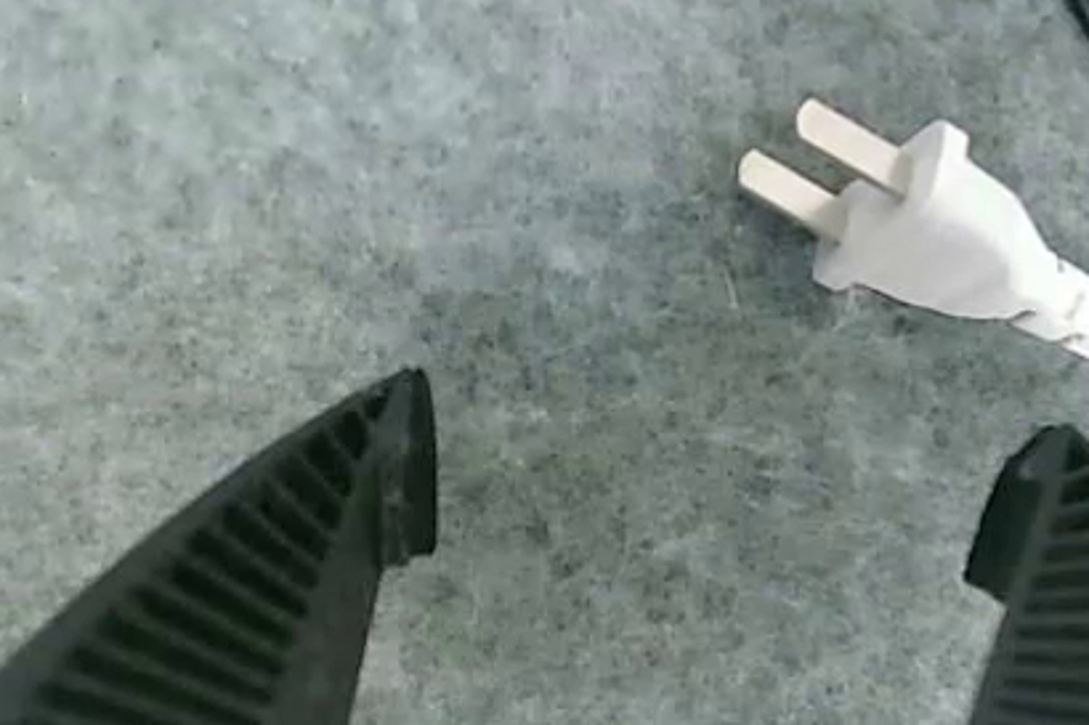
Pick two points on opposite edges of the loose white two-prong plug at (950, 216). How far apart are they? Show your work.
Real size ≈ 2.0 cm
Endpoints: (926, 307), (968, 151)
Size in pixels = √((968 − 926)² + (307 − 151)²) = 162 px
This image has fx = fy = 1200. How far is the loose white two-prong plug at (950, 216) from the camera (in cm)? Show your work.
Distance from the camera = focal length × real size ÷ size in pixels = 1200 × 2.0 ÷ 162 = 14.8 cm
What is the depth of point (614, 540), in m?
0.151
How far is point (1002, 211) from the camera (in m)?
0.139
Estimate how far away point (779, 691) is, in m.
0.156
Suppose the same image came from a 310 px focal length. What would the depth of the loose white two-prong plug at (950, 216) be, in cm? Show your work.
Distance from the camera = focal length × real size ÷ size in pixels = 310 × 2.0 ÷ 162 = 3.8 cm
